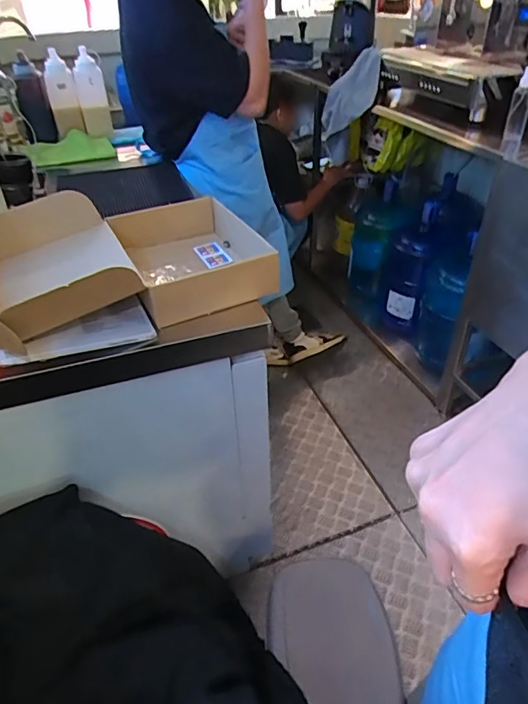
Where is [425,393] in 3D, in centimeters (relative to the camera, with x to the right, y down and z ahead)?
(56.5, 14.7, 174.0)

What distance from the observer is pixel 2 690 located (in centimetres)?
60.5

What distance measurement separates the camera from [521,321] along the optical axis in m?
1.428

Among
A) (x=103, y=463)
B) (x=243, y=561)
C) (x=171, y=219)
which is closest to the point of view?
(x=103, y=463)

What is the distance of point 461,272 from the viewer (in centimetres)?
164.0

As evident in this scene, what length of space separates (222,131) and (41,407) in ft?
2.785

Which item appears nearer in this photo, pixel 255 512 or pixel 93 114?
pixel 255 512

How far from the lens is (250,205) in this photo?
1.348 meters

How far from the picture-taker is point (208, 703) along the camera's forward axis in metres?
0.560

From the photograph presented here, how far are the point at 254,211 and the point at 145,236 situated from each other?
0.538 m

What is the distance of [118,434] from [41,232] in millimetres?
358

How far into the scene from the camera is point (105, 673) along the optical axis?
0.641m

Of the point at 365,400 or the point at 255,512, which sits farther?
the point at 365,400

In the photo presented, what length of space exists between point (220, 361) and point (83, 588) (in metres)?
0.379

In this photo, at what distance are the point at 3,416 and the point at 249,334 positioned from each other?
35.9 centimetres

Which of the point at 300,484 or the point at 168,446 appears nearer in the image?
the point at 168,446

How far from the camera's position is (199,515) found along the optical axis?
959 millimetres

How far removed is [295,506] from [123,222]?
0.914m

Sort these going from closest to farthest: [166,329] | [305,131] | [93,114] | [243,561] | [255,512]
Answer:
[166,329], [255,512], [243,561], [93,114], [305,131]

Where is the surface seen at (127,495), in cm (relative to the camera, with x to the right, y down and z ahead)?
(-23.8, 25.0, 86.1)

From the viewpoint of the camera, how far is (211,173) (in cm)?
124.2

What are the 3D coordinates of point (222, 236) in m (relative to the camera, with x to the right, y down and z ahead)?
(-0.077, -0.214, 0.922)

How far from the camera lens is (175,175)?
128.3 centimetres
